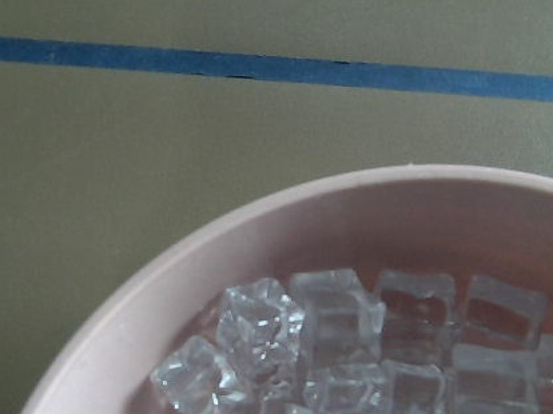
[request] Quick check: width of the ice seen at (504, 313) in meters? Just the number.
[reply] 0.022
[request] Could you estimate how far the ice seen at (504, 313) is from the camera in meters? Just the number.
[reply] 0.183
